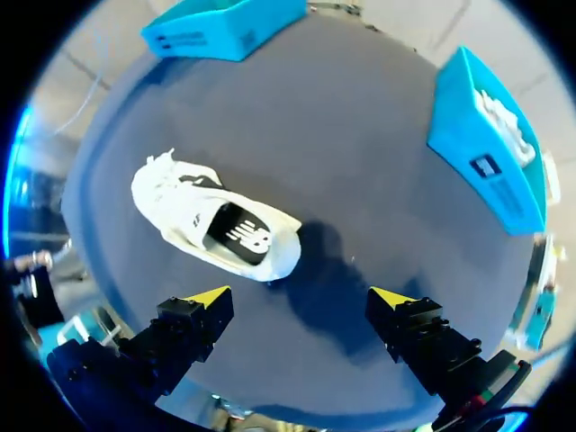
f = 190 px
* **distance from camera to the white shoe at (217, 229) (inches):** 8.6
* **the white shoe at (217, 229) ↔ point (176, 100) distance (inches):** 12.3
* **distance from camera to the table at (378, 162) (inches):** 10.6
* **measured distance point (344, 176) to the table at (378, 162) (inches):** 2.5
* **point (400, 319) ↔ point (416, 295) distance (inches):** 10.1
